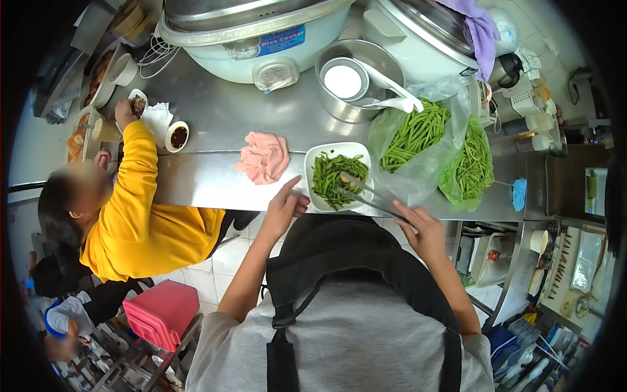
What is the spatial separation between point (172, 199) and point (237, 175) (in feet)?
0.742

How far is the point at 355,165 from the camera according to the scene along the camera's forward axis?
1.447 ft

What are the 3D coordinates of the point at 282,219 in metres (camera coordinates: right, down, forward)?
(-0.063, 0.027, 0.383)

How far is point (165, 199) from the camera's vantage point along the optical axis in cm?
47.6

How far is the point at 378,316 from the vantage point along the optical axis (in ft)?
0.600

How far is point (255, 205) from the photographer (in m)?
0.488

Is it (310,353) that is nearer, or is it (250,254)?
(310,353)

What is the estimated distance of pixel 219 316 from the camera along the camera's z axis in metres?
0.265

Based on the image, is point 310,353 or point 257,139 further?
point 257,139

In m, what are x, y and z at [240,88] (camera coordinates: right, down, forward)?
(-0.209, -0.326, 0.467)

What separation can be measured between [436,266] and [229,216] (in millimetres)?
825

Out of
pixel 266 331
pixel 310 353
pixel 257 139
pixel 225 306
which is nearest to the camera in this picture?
pixel 310 353

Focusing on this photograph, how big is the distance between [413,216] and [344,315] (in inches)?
9.38

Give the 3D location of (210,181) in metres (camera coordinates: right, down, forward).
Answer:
(-0.271, -0.062, 0.471)

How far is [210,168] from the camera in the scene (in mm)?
469

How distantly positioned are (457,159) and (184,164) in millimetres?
718

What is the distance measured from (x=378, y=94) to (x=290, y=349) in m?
0.560

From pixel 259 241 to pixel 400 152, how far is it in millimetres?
354

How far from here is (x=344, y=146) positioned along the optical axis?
45.9cm

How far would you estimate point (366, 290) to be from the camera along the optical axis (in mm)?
203

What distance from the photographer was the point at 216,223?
2.433 ft

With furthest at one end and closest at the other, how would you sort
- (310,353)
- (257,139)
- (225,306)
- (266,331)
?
1. (257,139)
2. (225,306)
3. (266,331)
4. (310,353)
